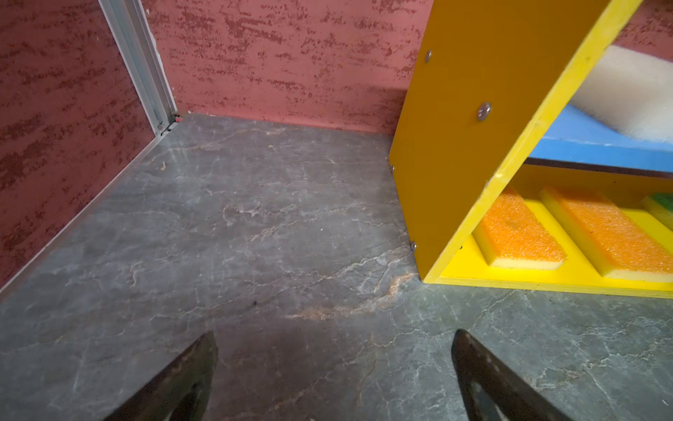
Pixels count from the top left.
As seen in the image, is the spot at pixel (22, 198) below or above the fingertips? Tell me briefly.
The spot at pixel (22, 198) appears above the fingertips in the image.
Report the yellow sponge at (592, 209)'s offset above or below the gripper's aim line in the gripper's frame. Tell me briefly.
Go 0.036 metres down.
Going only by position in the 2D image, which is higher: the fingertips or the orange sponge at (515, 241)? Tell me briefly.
In the 2D image, the orange sponge at (515, 241) appears higher than the fingertips.
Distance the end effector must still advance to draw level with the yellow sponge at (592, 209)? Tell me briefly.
0.180 metres forward.
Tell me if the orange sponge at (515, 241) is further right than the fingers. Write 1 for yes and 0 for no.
1
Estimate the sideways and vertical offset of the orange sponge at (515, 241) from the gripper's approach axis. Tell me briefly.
Shift 0.176 metres right and 0.040 metres down.
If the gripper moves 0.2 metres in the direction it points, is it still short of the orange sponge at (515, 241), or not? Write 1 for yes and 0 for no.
0
